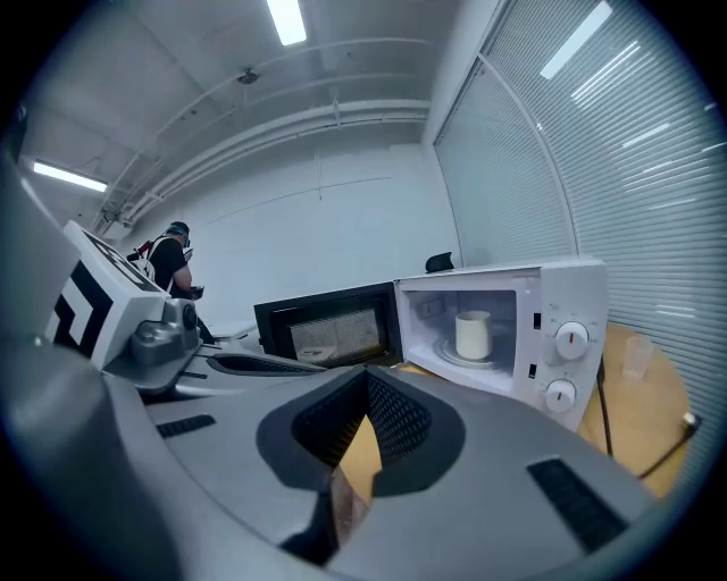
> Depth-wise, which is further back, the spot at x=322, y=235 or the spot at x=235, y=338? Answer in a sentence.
It would be the spot at x=322, y=235.
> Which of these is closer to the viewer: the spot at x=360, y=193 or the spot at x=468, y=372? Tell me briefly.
The spot at x=468, y=372.
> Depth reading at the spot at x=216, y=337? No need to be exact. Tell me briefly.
Around 1.2 m.
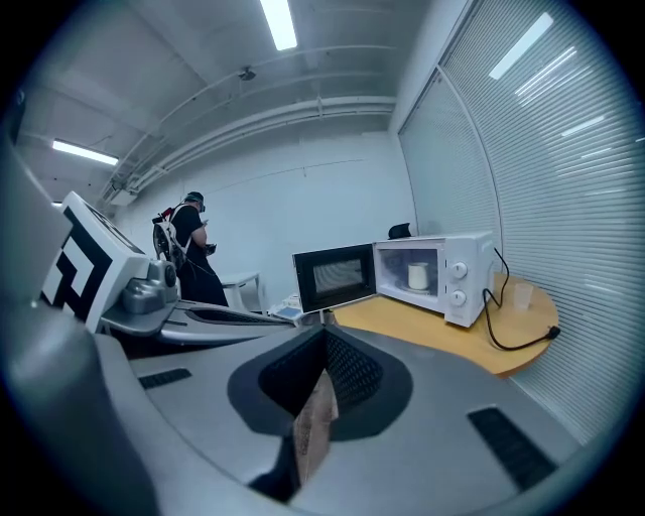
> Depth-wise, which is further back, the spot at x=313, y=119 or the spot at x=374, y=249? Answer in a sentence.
It would be the spot at x=313, y=119.
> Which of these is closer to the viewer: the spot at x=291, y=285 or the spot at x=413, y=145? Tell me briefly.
The spot at x=413, y=145.
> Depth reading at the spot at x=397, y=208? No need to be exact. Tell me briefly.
Around 2.1 m.
